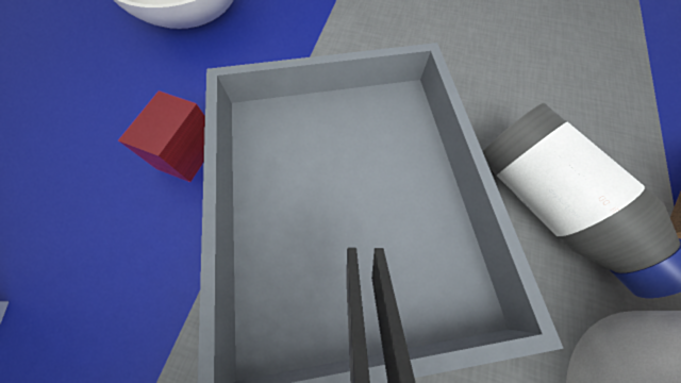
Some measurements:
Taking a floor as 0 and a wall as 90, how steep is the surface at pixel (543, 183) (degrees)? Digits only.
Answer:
63
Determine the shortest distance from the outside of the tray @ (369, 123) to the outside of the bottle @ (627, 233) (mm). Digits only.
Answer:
8
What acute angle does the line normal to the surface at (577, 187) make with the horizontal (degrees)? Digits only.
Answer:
50
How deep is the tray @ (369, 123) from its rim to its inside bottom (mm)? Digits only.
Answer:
24
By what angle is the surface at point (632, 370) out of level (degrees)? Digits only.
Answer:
89
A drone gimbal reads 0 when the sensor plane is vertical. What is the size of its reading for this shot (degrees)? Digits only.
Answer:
68
